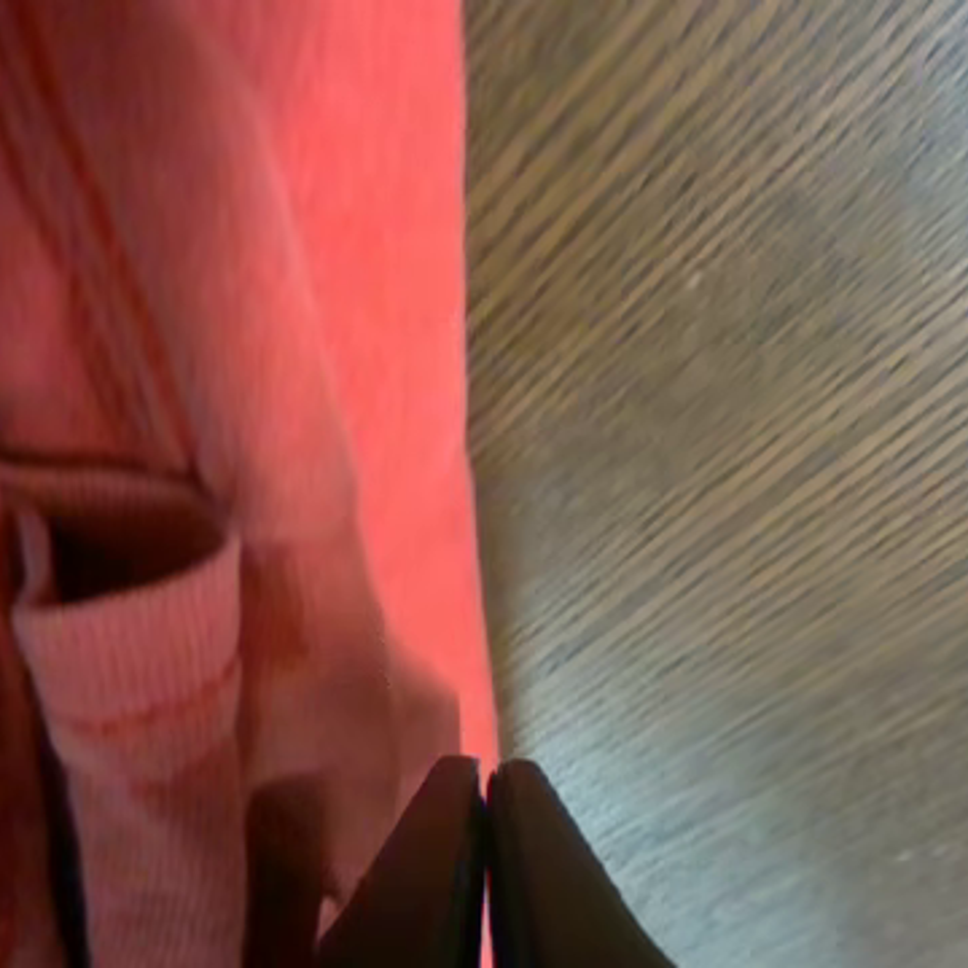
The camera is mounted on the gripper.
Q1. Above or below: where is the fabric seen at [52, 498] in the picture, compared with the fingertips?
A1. The fabric seen at [52, 498] appears above the fingertips in the picture.

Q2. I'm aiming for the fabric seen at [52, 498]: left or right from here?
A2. The fabric seen at [52, 498]? left.

